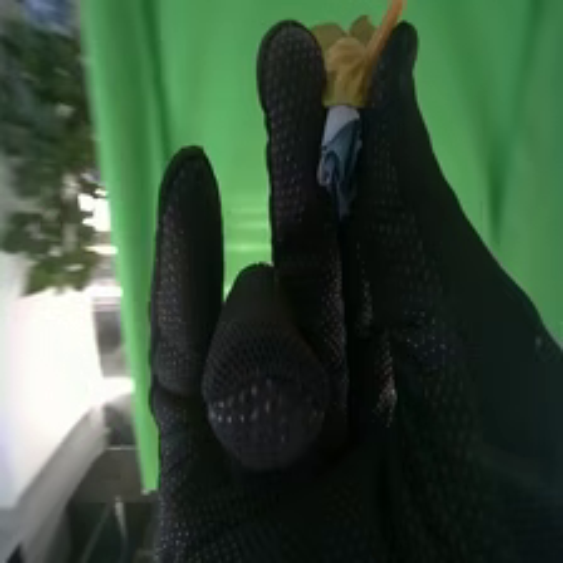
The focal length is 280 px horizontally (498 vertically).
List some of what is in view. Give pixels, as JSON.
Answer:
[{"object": "yellow-and-blue flower", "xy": [343, 79]}]

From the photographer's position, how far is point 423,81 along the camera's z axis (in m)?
0.997

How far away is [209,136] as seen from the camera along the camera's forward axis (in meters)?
1.074
